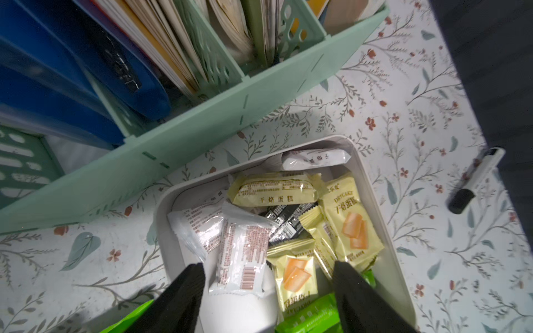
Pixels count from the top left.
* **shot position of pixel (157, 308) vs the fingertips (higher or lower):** Lower.
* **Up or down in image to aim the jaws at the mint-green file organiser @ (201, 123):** Up.
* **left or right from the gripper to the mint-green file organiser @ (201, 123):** Left.
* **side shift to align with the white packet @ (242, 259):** Left by 0.9 inches.
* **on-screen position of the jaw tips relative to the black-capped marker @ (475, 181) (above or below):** Below.
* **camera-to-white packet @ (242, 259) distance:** 6.8 inches.
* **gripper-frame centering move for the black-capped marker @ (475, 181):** Right by 12.1 inches, down by 2.1 inches.
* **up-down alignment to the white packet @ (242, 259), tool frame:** Down by 2.4 inches.
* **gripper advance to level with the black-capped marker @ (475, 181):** 6.7 inches.
